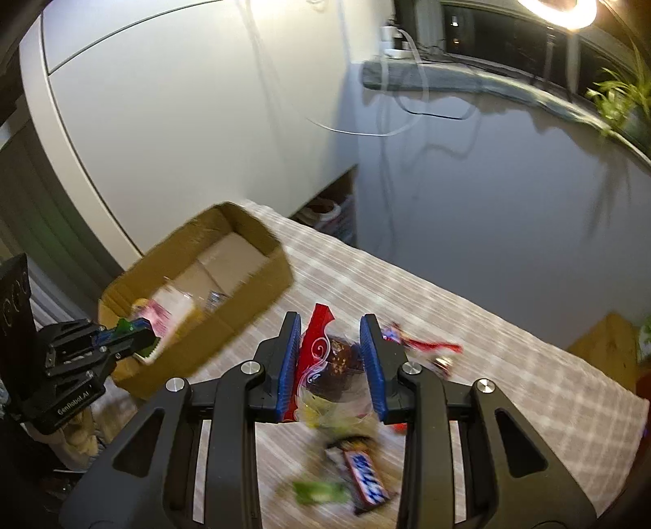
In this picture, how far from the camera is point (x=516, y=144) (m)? It's roughly 0.391 meters from the lens.
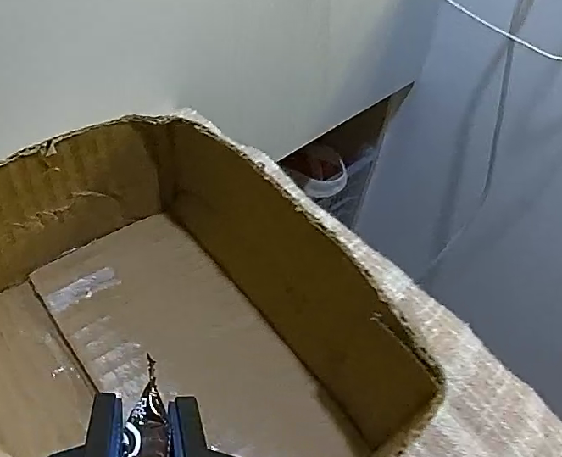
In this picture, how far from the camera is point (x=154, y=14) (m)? It's roughly 0.289 meters from the lens.
